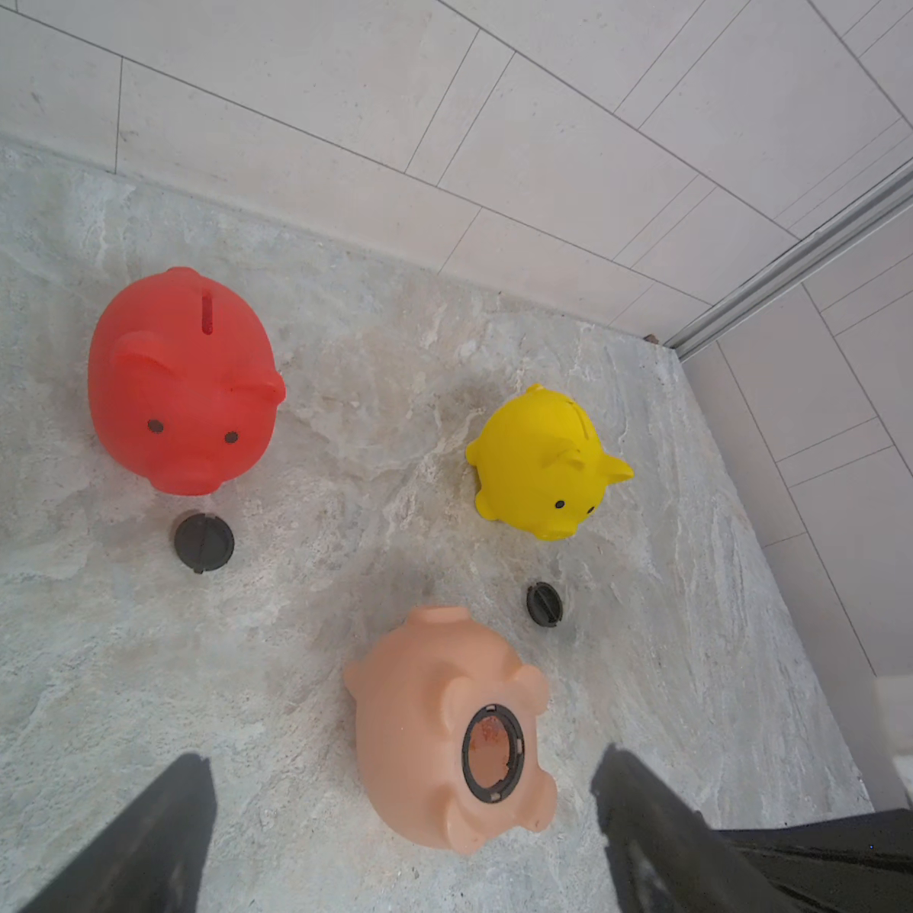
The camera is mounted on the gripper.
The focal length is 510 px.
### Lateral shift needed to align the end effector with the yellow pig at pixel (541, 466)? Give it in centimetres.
right by 10.1 cm

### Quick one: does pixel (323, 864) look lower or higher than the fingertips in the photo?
lower

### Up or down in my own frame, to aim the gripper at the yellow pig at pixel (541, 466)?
down

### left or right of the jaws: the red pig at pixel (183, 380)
left

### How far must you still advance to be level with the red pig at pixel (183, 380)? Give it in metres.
0.189 m

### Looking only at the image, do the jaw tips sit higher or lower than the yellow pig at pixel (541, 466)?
lower

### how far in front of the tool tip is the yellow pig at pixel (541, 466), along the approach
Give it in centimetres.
29.1 cm

